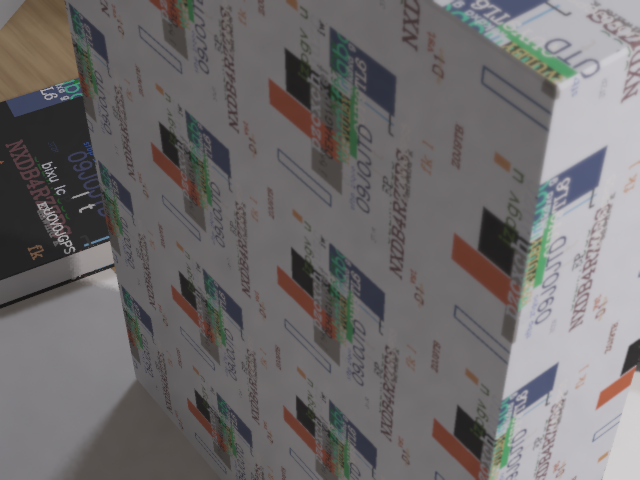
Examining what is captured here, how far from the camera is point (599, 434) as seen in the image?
12.80 inches

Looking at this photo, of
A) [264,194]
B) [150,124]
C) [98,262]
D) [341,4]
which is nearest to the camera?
[341,4]

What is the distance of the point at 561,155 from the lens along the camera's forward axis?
8.63 inches

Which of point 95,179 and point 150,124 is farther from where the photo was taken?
point 95,179

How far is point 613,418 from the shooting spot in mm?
325

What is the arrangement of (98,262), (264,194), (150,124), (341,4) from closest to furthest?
(341,4), (264,194), (150,124), (98,262)

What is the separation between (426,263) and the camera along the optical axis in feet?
0.880

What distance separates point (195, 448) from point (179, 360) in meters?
0.056

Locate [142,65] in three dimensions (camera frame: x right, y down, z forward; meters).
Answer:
(-0.052, -0.051, 0.351)

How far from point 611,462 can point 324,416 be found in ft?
0.587

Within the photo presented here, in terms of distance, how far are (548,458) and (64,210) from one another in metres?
0.321

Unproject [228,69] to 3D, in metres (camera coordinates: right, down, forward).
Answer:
(-0.023, -0.044, 0.305)

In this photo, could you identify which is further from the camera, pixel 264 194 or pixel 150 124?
pixel 150 124

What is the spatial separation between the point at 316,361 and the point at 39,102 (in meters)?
0.330

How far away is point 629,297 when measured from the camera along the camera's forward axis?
0.921ft

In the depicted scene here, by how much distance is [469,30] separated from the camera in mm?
217

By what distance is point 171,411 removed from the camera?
49.8 centimetres

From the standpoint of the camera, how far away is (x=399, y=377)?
0.306 m

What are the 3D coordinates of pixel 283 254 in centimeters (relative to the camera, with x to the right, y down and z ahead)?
(-1.0, 0.4, 33.0)

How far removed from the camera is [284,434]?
397mm

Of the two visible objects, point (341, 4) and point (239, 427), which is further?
point (239, 427)

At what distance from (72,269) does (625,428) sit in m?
0.258

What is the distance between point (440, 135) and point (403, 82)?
0.52 inches
